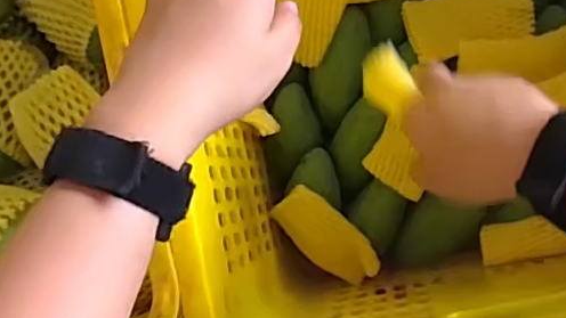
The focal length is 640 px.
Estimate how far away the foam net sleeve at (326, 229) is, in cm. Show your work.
Endpoints: (284, 197), (369, 279)
Actual size: about 10.9 cm
Apparent size = sqrt((369 - 284)^2 + (279 - 197)^2) = 118 px
Depth = focal length * actual size / apparent size = 640 * 10.9 / 118 = 59.1 cm
